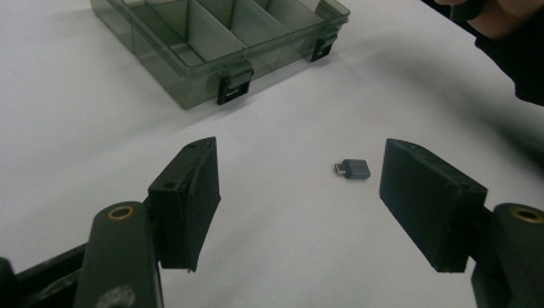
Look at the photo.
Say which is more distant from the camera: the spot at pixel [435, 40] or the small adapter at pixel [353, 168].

The spot at pixel [435, 40].

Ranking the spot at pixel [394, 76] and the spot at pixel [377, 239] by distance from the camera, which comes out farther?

The spot at pixel [394, 76] lies farther out.

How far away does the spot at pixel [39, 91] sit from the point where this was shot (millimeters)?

It's 174 mm away.

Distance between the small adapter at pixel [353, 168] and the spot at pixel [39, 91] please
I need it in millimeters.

Just about 216 mm.

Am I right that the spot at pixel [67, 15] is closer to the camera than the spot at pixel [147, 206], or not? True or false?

false

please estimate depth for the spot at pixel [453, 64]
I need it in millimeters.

That's 379 mm.

